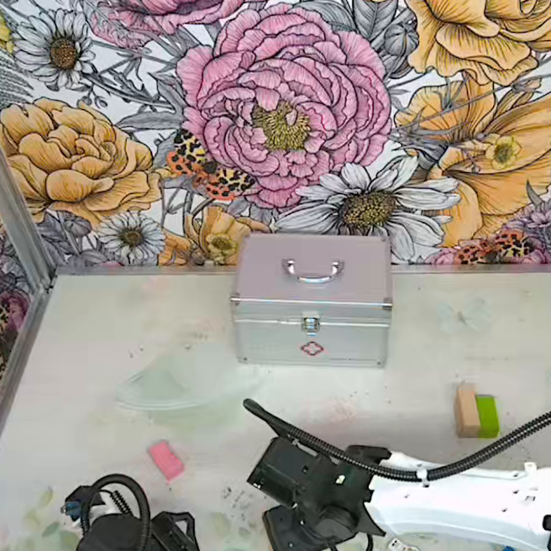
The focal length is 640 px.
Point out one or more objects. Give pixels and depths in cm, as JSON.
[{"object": "clear glass bowl", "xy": [193, 395], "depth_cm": 106.7}]
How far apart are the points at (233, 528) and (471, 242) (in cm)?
69.6
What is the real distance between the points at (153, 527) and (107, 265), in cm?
70.3
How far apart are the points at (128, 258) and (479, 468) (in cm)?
92.2
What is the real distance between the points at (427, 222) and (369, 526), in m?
0.723
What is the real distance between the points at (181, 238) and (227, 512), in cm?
54.6
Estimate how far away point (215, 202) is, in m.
1.156
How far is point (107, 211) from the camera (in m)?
1.174
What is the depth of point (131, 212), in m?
1.175
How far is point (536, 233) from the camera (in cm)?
122.6
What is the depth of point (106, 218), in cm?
118.6
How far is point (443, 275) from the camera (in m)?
1.261
